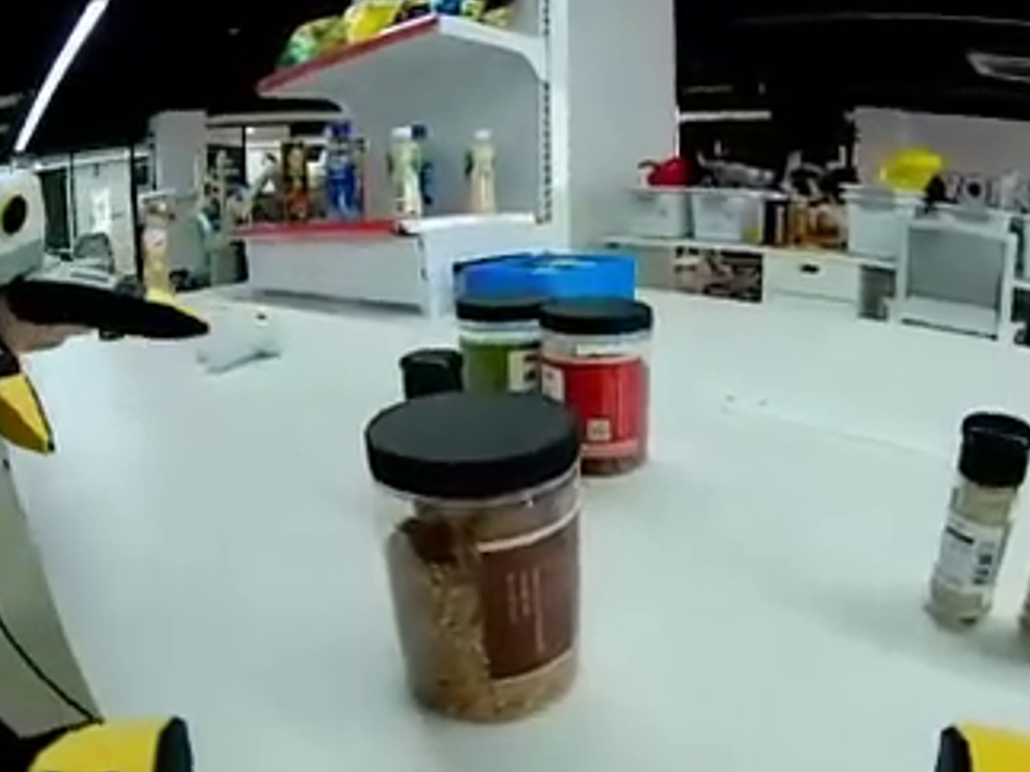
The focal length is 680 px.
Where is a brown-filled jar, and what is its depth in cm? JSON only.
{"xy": [479, 470], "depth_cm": 22.7}
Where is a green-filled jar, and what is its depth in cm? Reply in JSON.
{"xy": [502, 326], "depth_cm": 52.1}
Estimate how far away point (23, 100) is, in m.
4.248
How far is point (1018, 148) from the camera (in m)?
5.828
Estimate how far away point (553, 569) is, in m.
0.253
